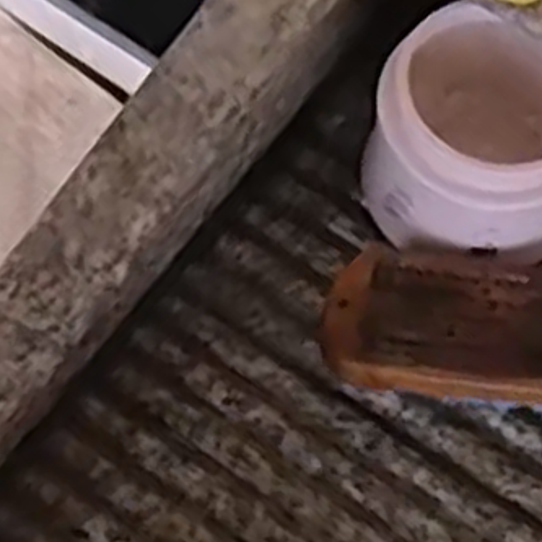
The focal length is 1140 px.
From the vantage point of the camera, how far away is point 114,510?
1.533 ft

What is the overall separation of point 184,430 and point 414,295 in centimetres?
11.3

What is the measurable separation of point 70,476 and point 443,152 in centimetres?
20.4

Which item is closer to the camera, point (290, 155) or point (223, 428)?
point (223, 428)

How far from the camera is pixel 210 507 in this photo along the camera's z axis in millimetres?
470

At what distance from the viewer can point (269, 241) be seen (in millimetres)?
523

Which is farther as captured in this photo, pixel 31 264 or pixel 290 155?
pixel 290 155

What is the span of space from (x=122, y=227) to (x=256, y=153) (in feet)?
0.36

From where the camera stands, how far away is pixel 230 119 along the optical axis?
449mm

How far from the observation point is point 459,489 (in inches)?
18.35

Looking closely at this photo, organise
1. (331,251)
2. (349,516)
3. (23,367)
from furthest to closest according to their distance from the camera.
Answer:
(331,251), (349,516), (23,367)

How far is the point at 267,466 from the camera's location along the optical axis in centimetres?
47.7

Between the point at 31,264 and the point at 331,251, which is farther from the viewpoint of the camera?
the point at 331,251

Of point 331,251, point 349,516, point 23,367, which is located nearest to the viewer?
point 23,367

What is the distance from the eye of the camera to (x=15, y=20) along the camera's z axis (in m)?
1.21

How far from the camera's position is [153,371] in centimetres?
49.6

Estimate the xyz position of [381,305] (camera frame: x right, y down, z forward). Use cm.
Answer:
(4.6, 1.4, 47.2)

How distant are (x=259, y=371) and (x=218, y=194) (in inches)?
3.20

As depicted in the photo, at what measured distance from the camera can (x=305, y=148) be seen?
21.22 inches

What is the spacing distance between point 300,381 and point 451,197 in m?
0.10

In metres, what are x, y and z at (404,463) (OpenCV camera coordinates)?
(0.056, 0.080, 0.471)

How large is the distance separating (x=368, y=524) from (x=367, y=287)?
9.9 cm

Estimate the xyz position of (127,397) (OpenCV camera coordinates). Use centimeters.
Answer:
(-6.1, 5.5, 49.0)
